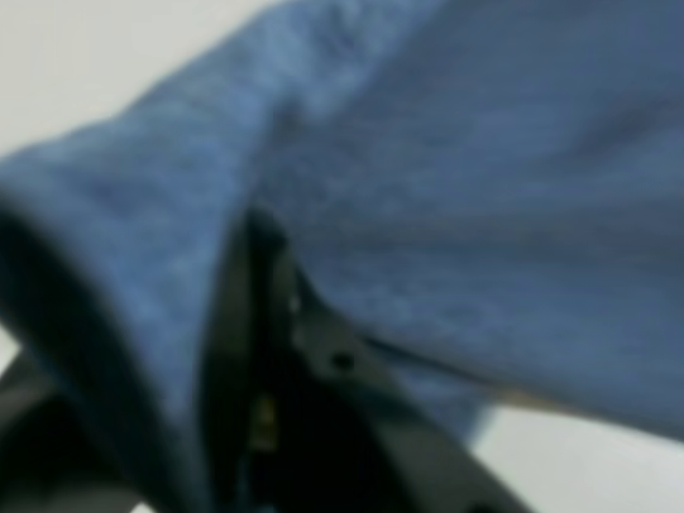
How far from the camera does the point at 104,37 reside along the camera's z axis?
0.688ft

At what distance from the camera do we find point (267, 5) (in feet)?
0.715

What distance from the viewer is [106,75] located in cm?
20.9

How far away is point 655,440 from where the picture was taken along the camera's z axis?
23.1 cm
